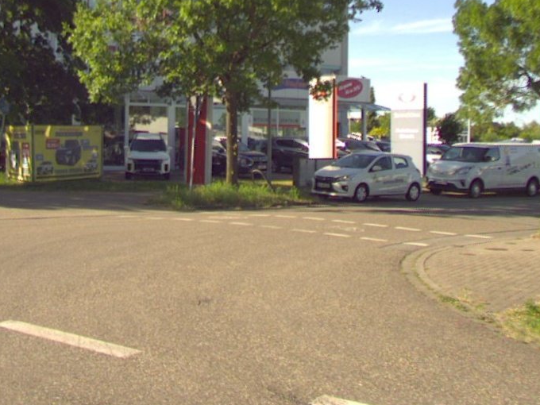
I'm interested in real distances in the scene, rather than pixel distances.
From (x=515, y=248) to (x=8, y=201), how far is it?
12.8 meters

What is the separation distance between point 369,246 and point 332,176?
10.9m

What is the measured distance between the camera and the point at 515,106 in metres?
32.3

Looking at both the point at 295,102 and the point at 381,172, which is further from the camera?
the point at 295,102

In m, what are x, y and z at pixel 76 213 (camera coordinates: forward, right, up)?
(18.81, -4.66, -0.29)

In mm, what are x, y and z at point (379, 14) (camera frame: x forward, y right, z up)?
(21814, 2848, 4907)

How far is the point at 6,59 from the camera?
82.3ft

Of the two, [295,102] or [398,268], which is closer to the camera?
[398,268]

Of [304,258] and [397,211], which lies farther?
[397,211]

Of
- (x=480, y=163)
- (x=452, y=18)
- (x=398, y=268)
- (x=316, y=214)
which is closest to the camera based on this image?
(x=398, y=268)

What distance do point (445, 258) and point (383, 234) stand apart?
3341 millimetres

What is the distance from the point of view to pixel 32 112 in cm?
2578

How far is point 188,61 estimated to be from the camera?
20.1 metres

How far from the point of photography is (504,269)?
11.6 m

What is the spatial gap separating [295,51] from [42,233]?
484 inches

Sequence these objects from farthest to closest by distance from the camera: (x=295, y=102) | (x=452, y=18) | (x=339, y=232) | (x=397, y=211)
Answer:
(x=295, y=102) → (x=452, y=18) → (x=397, y=211) → (x=339, y=232)

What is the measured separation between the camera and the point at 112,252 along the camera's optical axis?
37.8 ft

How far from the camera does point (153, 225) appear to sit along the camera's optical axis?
1603 centimetres

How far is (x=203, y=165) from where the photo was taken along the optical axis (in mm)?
27785

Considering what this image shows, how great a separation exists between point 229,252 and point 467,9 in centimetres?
2301

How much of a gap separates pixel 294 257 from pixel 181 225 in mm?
4728

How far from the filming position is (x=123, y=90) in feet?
67.2

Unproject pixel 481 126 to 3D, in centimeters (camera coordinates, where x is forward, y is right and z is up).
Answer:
(3343, 815, 301)
